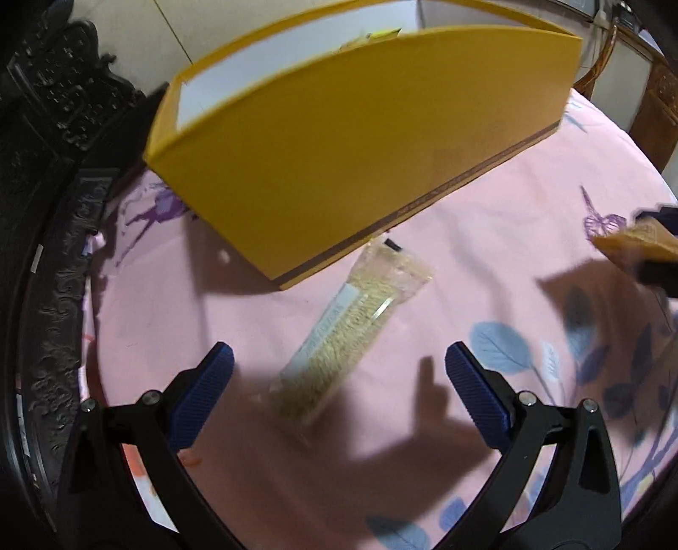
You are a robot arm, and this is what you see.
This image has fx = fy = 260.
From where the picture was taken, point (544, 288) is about 127 millimetres away.
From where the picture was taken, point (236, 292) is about 177 millimetres away.
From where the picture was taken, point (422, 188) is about 149 millimetres away.
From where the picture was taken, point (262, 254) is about 131 millimetres away.
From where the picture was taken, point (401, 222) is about 170 millimetres away.
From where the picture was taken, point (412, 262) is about 153 millimetres away.
